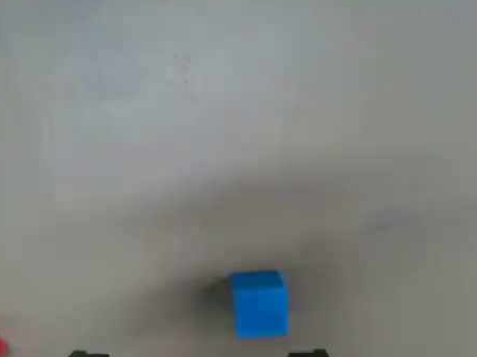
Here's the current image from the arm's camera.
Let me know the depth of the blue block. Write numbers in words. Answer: Twenty-seven centimetres
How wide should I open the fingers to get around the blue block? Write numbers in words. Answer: Four centimetres
